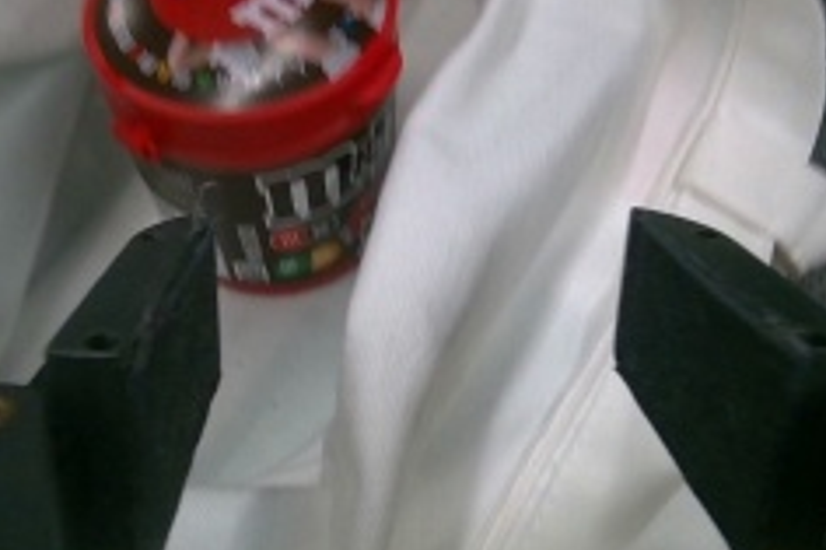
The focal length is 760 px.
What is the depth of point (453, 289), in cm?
12.9
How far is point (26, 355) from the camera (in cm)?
18.7
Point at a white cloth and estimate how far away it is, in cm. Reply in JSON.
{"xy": [439, 495], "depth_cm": 15.3}
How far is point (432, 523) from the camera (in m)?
0.151
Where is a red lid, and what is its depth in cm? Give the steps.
Position in the image: (243, 5)
Edges: (85, 35), (393, 35)
Size in pixels = 393 - 85 = 308 px
True size ~ 6.0 cm
Depth = focal length * true size / size in pixels = 760 * 6.0 / 308 = 14.8 cm
